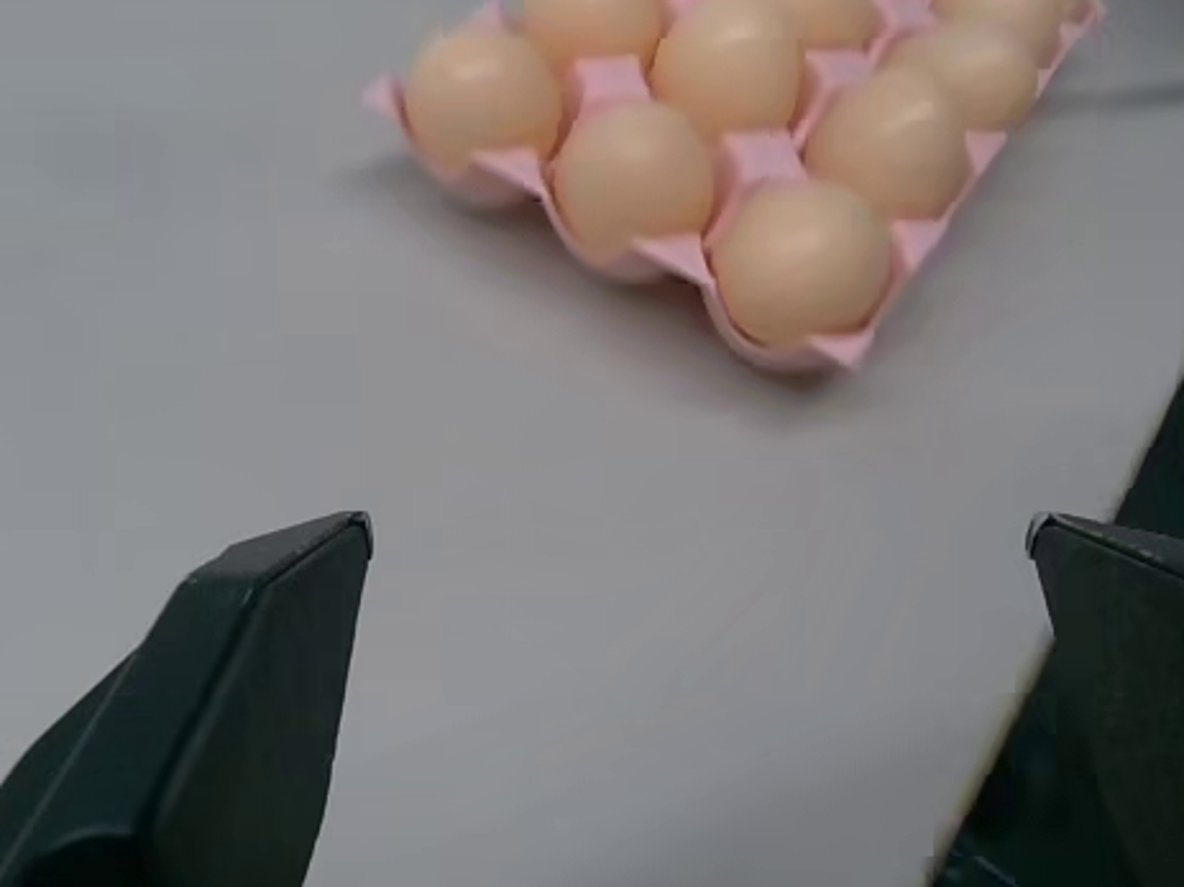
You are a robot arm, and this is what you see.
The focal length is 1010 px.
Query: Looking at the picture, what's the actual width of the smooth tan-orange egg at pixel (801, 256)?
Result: 3.9 centimetres
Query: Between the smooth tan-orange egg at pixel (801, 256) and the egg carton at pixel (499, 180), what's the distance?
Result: 7.5 centimetres
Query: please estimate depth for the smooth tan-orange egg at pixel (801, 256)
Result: 21.7 centimetres
